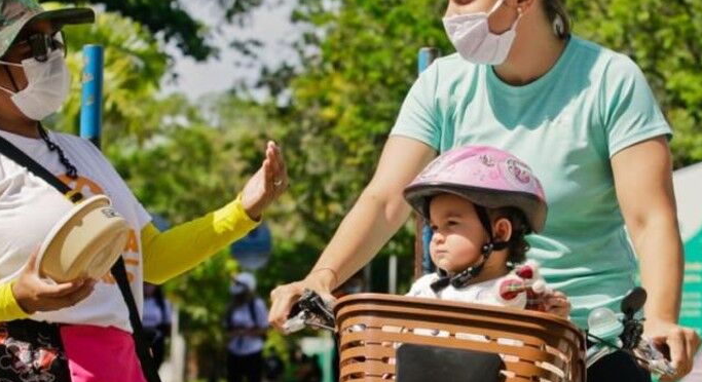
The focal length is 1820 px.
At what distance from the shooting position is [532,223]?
3893 millimetres

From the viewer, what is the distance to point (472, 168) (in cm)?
382

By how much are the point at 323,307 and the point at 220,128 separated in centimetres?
6351

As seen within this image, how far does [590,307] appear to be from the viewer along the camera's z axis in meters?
4.17

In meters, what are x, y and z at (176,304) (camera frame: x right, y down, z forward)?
(-4.89, 3.18, 51.04)

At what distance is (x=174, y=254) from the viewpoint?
4820mm

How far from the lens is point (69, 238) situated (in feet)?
12.6

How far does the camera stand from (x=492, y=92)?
14.4 feet

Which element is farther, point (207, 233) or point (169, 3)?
point (169, 3)

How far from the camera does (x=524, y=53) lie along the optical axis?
437 centimetres

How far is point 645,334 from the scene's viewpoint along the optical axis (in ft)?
12.6

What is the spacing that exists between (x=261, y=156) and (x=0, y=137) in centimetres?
3707

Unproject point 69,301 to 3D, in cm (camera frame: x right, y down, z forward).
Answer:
(-61, 24, 393)

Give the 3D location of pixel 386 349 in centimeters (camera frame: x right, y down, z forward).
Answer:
(7, 31, 350)

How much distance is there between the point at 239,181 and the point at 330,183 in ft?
53.4

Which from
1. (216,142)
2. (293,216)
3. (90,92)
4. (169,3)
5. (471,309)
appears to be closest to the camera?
(471,309)

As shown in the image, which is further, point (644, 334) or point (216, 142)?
point (216, 142)

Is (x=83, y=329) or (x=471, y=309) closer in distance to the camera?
(x=471, y=309)

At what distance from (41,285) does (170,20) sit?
23835 mm

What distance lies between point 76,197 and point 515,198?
47.6 inches

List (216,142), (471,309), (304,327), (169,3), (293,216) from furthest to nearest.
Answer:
1. (216,142)
2. (293,216)
3. (169,3)
4. (304,327)
5. (471,309)

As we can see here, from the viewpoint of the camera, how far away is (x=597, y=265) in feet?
13.9

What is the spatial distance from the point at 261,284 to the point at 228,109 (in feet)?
65.1
